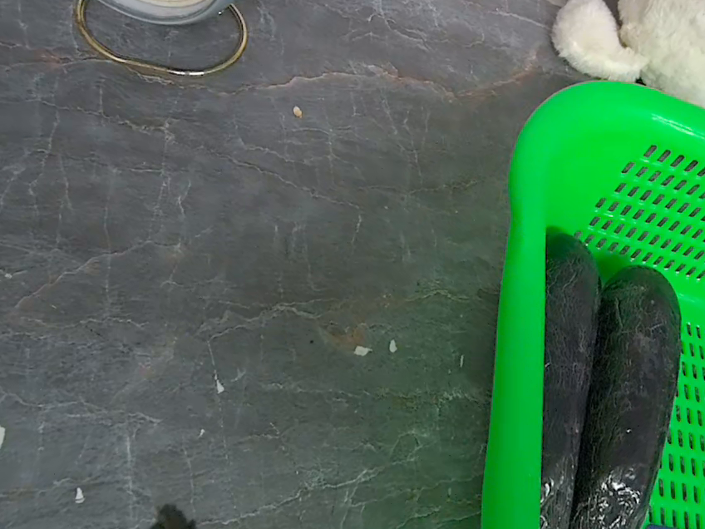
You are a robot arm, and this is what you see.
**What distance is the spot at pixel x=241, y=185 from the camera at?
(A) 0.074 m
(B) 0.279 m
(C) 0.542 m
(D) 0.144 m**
(B) 0.279 m

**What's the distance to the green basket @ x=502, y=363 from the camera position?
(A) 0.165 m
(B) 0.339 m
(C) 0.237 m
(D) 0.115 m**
(A) 0.165 m

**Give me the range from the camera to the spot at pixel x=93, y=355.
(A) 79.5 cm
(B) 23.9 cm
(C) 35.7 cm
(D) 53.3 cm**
(B) 23.9 cm

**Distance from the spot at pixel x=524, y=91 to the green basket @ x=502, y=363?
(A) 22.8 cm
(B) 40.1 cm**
(A) 22.8 cm

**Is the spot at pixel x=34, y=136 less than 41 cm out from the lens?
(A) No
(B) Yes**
(B) Yes

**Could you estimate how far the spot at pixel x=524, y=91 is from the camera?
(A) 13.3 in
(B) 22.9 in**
(A) 13.3 in

